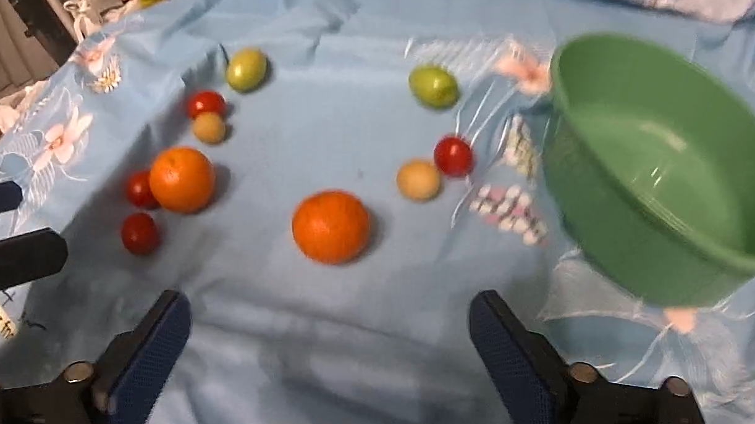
The real-world width of the tan fruit at (419, 180) is close to 1.1 inches.
Comparing how far the red tomato and the green fruit at (432, 86) are from the camera, the nearer is the red tomato.
The distance from the tan fruit at (419, 180) to the red tomato at (454, 155) is 1.2 inches.
